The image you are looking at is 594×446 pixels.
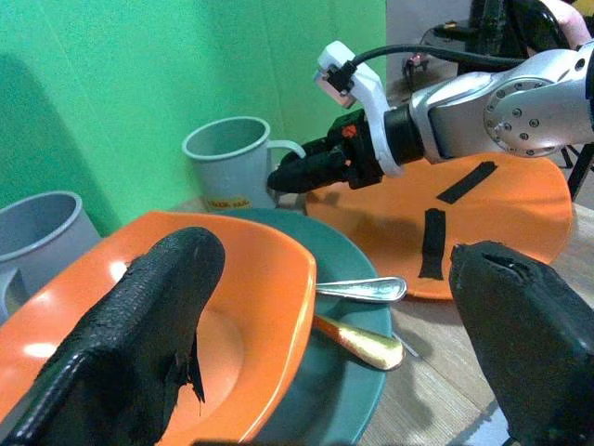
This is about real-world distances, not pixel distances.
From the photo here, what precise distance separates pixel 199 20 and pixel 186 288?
1.134 ft

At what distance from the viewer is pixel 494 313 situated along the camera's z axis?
0.081 meters

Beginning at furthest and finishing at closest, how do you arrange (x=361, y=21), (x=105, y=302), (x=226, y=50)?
1. (x=361, y=21)
2. (x=226, y=50)
3. (x=105, y=302)

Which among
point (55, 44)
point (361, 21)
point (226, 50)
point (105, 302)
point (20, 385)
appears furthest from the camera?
point (361, 21)

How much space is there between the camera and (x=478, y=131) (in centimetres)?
26.1

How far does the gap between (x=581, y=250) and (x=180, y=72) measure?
37.4 cm

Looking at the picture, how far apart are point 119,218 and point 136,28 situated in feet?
0.601

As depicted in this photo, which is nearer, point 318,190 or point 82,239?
point 82,239

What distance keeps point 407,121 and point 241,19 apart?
205 mm

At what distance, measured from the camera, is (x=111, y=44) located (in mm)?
321

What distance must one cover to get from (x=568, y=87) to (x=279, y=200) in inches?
9.86

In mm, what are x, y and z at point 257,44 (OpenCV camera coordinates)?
(-44, -186, 390)

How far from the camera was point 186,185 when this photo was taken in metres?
0.415

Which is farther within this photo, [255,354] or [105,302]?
[255,354]

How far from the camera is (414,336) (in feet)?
0.815

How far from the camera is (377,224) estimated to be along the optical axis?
1.111 feet

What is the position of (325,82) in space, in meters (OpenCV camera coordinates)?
(0.019, -0.107, 0.286)

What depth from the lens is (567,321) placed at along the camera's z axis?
0.063m

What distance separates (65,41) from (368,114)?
249mm

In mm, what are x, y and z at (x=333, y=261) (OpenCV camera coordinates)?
(24, 27, 272)

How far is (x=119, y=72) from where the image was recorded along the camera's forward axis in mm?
334

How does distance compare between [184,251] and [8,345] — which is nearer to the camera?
[184,251]

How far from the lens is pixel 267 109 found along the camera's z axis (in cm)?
42.9
